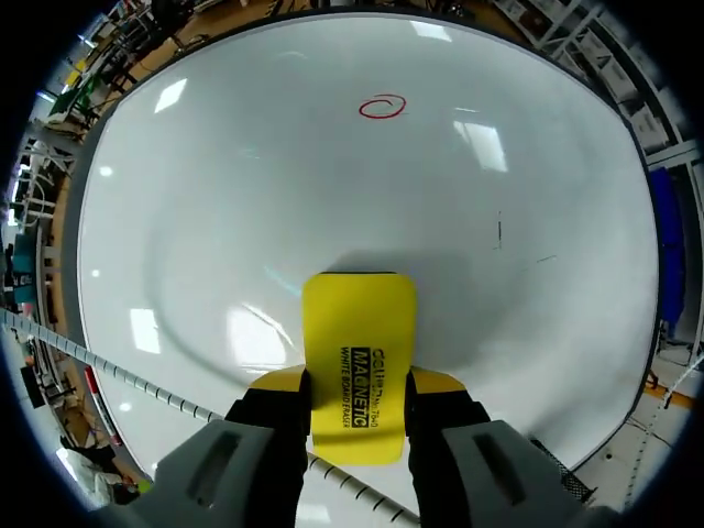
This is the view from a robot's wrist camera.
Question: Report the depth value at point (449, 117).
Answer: 12.3 centimetres.

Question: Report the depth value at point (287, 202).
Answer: 12.4 centimetres.

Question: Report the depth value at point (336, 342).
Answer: 9.8 centimetres.

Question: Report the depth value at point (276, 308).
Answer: 12.3 centimetres.

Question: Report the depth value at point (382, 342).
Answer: 9.8 centimetres.

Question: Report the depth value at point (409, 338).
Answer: 9.9 centimetres.

